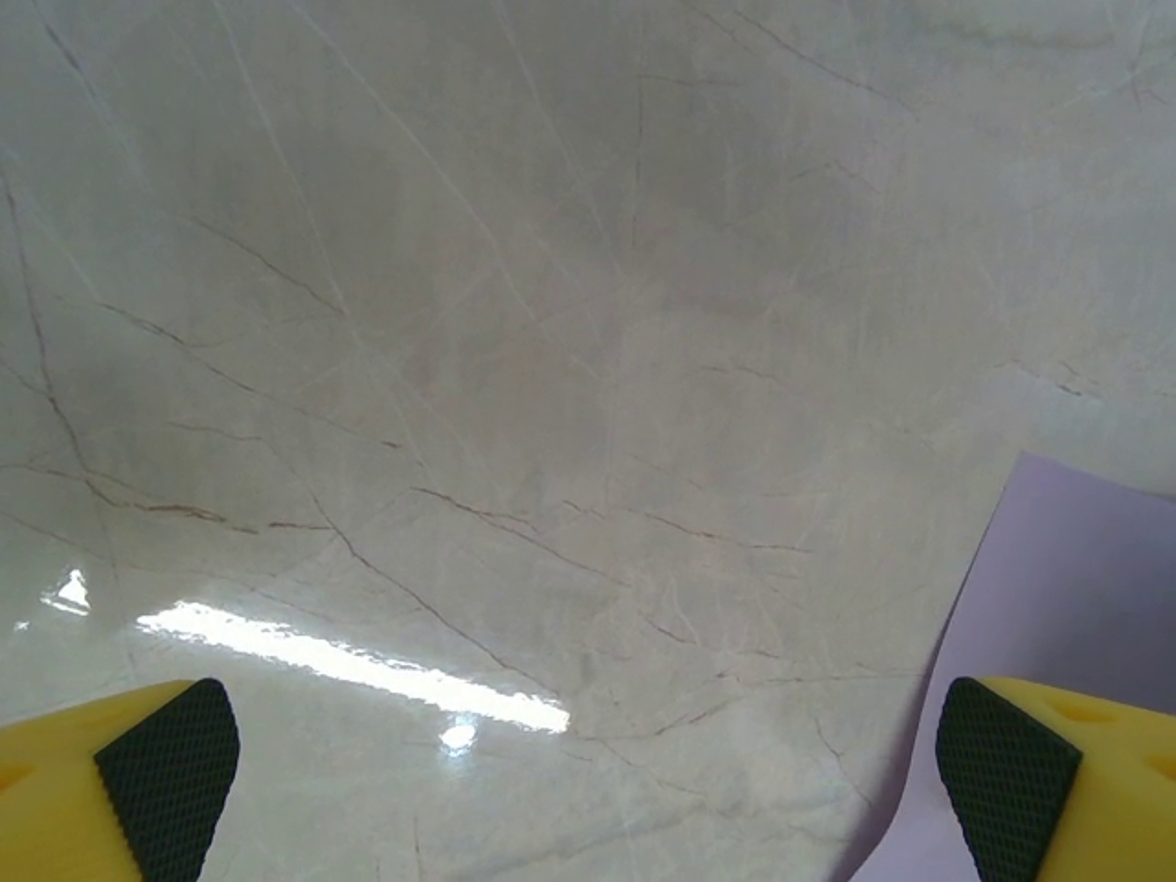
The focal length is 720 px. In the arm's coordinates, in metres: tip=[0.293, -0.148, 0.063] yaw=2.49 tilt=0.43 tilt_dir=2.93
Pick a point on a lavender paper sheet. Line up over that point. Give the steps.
Lavender paper sheet: pixel (1068, 596)
Spot straight below the gripper: (486, 570)
Offset right in the image ≈ 0.163 m
Offset up in the image ≈ -0.035 m
Image right, in the arm's axes = (cos(yaw), sin(yaw)) = (cos(2.49), sin(2.49)) = (-0.795, 0.606)
Image up, in the arm's axes = (-sin(yaw), cos(yaw)) = (-0.606, -0.795)
Move = offset right × image right + offset up × image up = 0.163 × (-0.795, 0.606) + (-0.035) × (-0.606, -0.795) = (-0.108, 0.127) m
New position = tip + move = (0.293, -0.148) + (-0.108, 0.127) = (0.185, -0.021) m
Distance to move = √((-0.108)² + 0.127²) = 0.167 m
Lined up already (within 0.02 m)? 0.167 ≥ 0.02, so no
